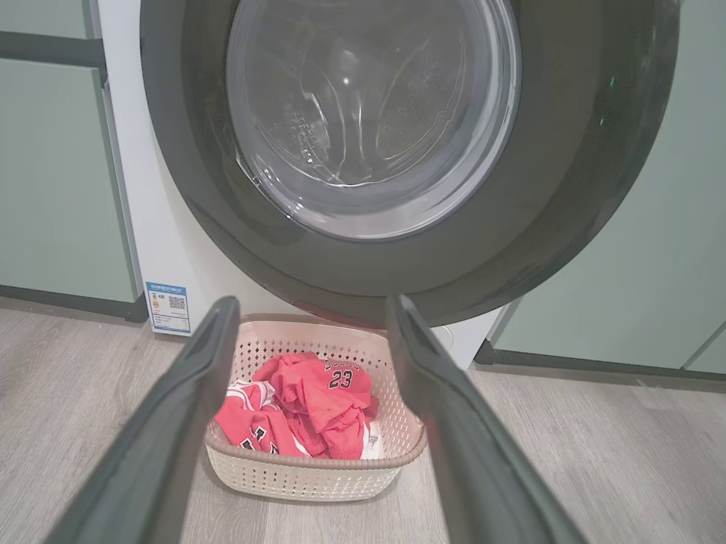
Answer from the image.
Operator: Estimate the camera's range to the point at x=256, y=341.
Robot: About 587 millimetres.
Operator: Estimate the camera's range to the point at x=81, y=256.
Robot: About 571 millimetres.
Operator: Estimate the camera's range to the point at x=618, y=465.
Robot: About 675 millimetres.
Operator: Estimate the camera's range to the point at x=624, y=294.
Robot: About 670 millimetres.
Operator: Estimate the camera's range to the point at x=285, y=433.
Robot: About 496 millimetres.
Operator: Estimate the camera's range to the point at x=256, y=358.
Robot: About 591 millimetres.
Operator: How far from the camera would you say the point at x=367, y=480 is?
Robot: About 456 millimetres.
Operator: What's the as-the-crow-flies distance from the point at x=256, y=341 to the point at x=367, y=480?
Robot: About 268 millimetres.
